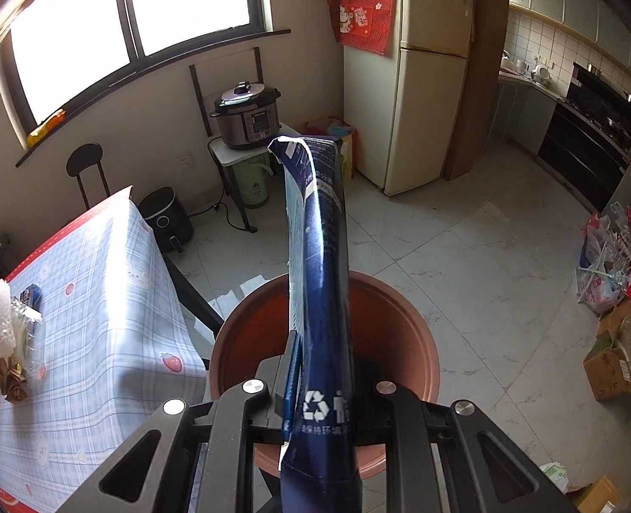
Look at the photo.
* **depth reading for the fridge at (430, 85) (inches):** 37.9
* **nearer to lens (pixel (278, 130) / the terracotta-coloured bin at (400, 328)):** terracotta-coloured bin at (400, 328)
* **pixel (186, 244) distance from viewpoint (inches):** 52.6
* **the pressure cooker at (247, 115) depth (from camera) (inches):** 36.4
* **which nearer pixel (506, 122) vs pixel (198, 141):** pixel (198, 141)
* **pixel (217, 97) distance from viewpoint (inches):** 43.8
* **pixel (253, 436) depth estimate (inches):** 2.5
